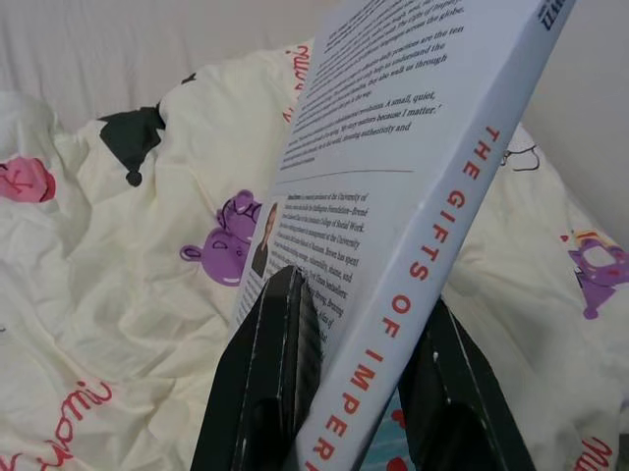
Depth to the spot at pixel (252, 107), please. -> It's about 50.5 cm away.
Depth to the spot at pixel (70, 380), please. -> It's about 33.7 cm away.
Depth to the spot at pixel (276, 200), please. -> It's about 19.4 cm away.
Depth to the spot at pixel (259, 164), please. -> It's about 45.1 cm away.
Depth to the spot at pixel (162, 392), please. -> It's about 34.8 cm away.
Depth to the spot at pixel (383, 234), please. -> It's about 8.2 cm away.
